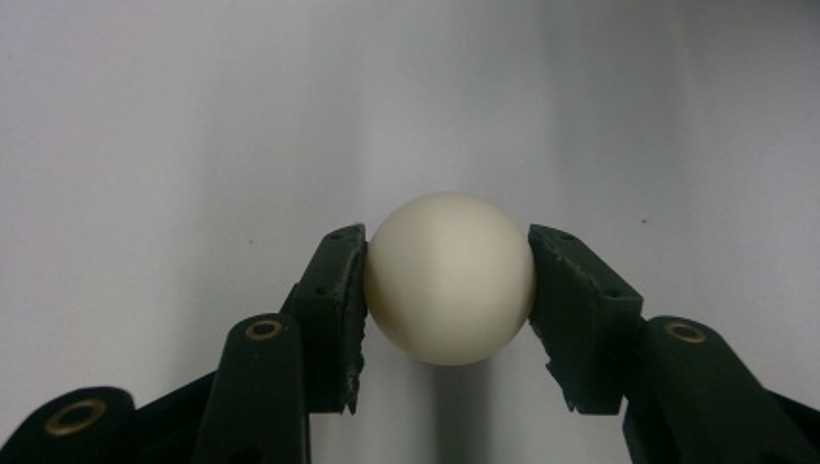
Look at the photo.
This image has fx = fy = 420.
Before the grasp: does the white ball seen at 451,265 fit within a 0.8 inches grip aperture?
no
